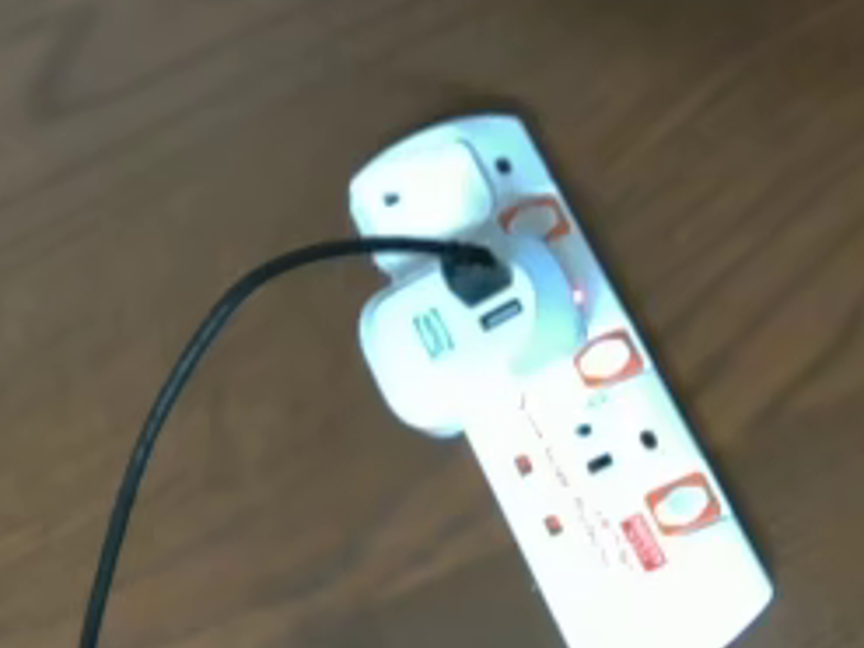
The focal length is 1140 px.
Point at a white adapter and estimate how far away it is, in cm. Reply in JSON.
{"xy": [512, 366], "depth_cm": 35.6}
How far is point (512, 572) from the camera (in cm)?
40.1
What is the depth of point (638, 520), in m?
0.366
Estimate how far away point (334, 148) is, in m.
0.447
